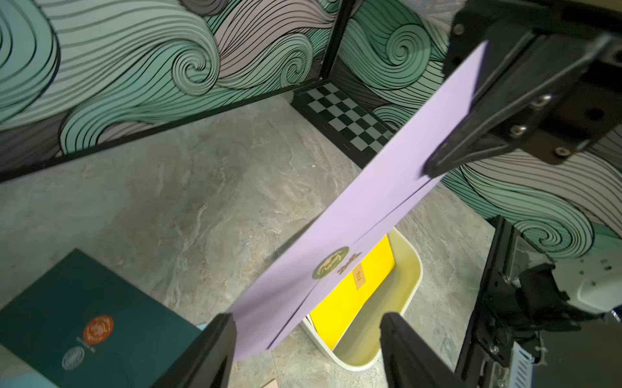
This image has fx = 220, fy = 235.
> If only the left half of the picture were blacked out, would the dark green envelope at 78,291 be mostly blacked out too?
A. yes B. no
A. yes
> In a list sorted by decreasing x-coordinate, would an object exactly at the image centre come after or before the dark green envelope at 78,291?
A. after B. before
B. before
